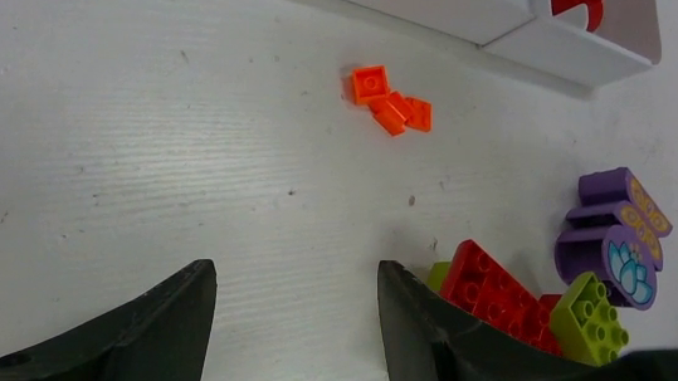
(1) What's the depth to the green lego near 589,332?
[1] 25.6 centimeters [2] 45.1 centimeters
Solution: [1] 25.6 centimeters
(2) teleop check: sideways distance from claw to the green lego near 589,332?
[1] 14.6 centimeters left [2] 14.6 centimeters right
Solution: [2] 14.6 centimeters right
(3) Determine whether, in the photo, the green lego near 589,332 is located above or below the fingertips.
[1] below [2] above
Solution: [1] below
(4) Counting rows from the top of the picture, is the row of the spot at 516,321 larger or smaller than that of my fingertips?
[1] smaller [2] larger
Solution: [2] larger
